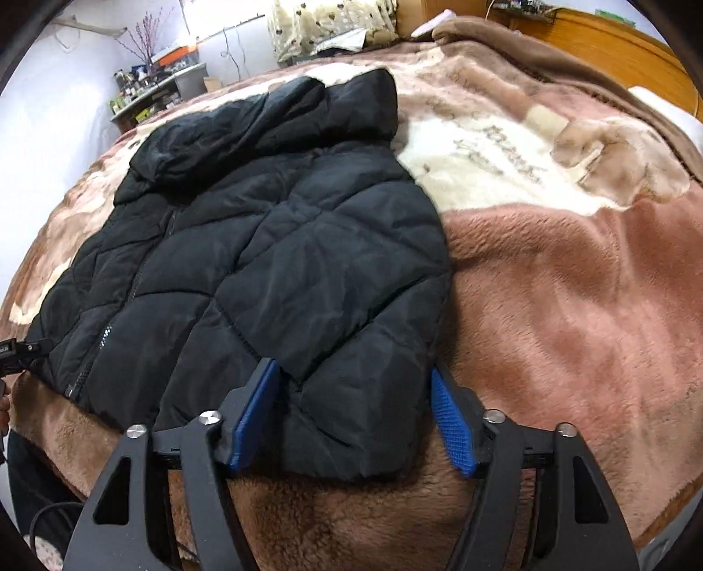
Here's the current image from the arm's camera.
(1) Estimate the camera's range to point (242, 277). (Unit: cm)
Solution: 15 centimeters.
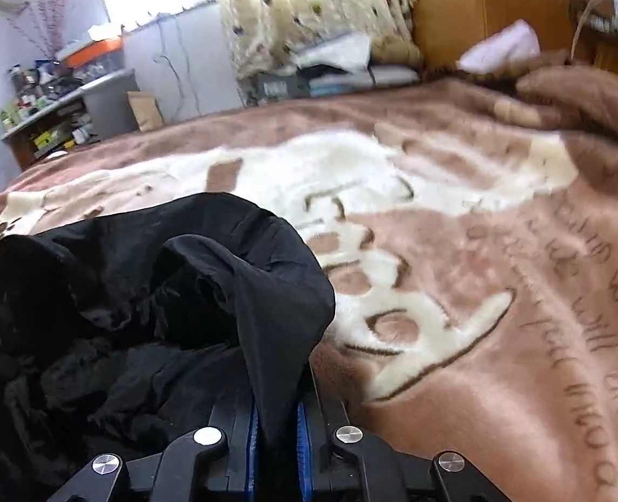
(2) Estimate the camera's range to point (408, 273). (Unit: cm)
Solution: 32 centimeters.
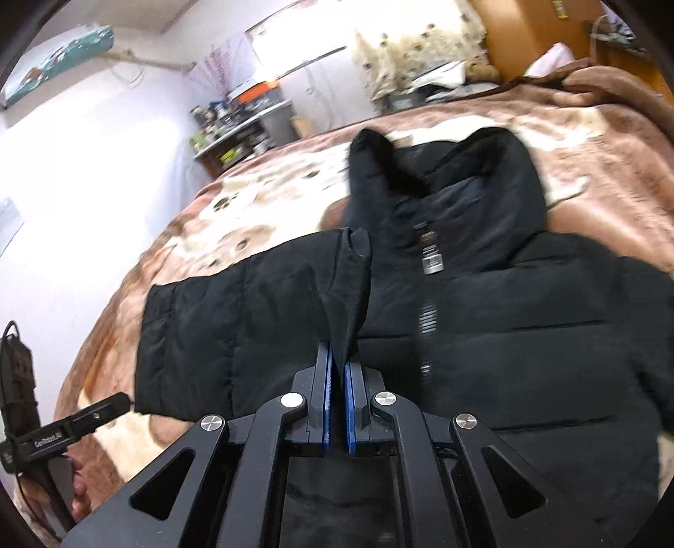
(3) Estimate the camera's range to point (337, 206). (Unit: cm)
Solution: 46 centimeters.
